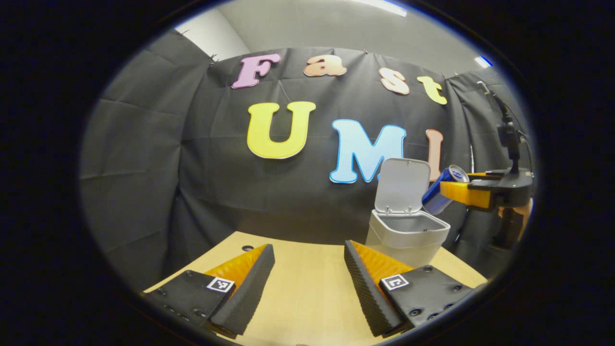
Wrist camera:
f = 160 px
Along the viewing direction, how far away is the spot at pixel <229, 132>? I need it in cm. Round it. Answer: That's 75 centimetres.
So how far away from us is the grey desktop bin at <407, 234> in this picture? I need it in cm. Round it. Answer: Around 27 centimetres.
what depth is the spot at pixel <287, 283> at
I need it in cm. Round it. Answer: 42 centimetres or so.
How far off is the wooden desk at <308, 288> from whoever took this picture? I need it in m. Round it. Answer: Around 0.39 metres.
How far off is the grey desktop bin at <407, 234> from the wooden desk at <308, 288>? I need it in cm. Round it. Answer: That's roughly 38 centimetres.
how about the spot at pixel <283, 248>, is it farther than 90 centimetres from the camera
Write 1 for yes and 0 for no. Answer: 0
